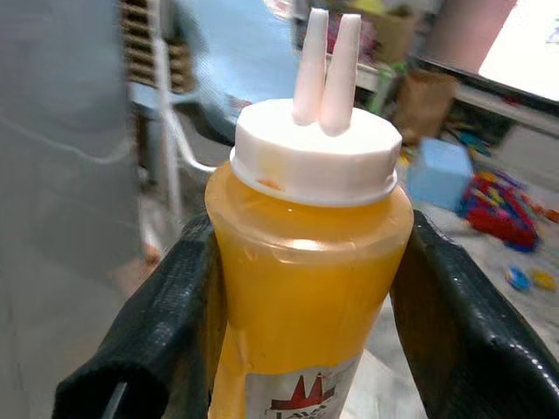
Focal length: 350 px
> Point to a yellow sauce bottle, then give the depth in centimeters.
(306, 287), 7 centimetres
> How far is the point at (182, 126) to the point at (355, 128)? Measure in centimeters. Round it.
approx. 84 centimetres
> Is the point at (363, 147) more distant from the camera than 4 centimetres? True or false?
true
